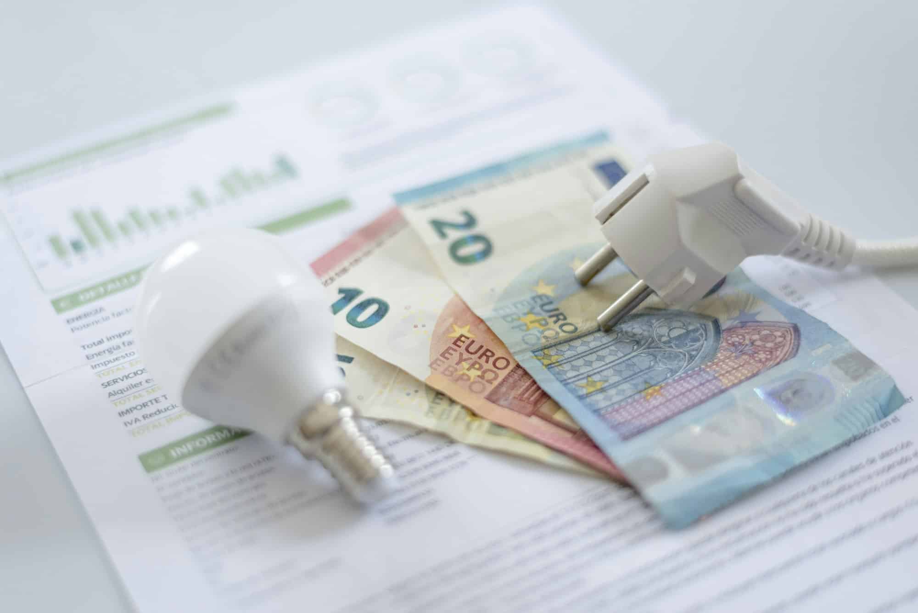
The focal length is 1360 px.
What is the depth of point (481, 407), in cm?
30.0
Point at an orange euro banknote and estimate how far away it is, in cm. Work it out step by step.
Position in the image: (439, 335)
Endpoints: (337, 247), (620, 478)
Size in pixels = sqrt((620 - 337)^2 + (478 - 247)^2) = 365 px
Real size: about 8.5 cm
Distance = focal length * real size / size in pixels = 1360 * 8.5 / 365 = 31.7 cm
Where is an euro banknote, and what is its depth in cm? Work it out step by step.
Position in the image: (656, 358)
Endpoints: (417, 189), (821, 453)
Size in pixels = sqrt((821 - 417)^2 + (453 - 189)^2) = 483 px
Real size: about 10.9 cm
Distance = focal length * real size / size in pixels = 1360 * 10.9 / 483 = 30.7 cm
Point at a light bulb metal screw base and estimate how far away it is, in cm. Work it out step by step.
Position in the image: (343, 448)
Endpoints: (308, 407), (383, 496)
Size in pixels = sqrt((383 - 308)^2 + (496 - 407)^2) = 116 px
Real size: about 2.4 cm
Distance = focal length * real size / size in pixels = 1360 * 2.4 / 116 = 28.1 cm
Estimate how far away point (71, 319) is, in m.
0.327
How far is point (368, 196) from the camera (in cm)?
36.2
